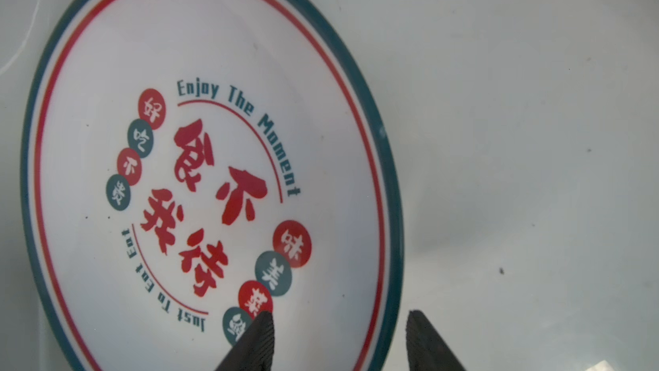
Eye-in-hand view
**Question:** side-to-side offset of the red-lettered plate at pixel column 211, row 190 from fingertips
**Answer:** Probably 5.5 centimetres to the left.

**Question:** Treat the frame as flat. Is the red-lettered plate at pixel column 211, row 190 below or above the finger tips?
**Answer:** In the frame, the red-lettered plate at pixel column 211, row 190 is above the finger tips.

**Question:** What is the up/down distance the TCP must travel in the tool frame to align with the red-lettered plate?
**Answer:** I'd say 2.7 centimetres up.

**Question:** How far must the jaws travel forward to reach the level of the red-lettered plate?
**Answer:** Roughly 4.2 centimetres.

